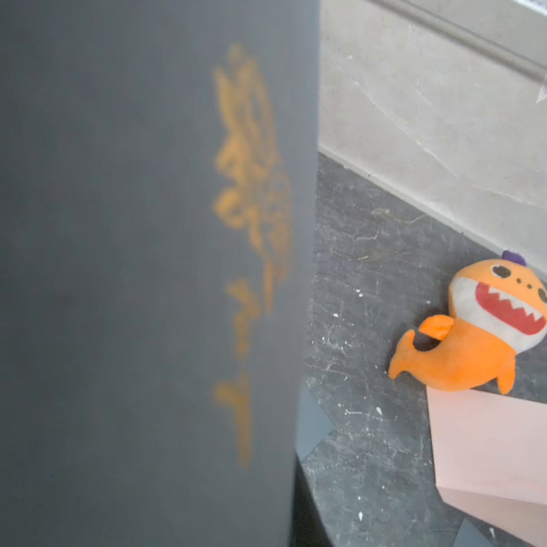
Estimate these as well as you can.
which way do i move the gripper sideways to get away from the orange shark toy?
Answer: Left
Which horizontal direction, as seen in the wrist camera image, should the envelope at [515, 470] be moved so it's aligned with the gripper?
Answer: Left
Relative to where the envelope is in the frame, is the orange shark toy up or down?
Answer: Up
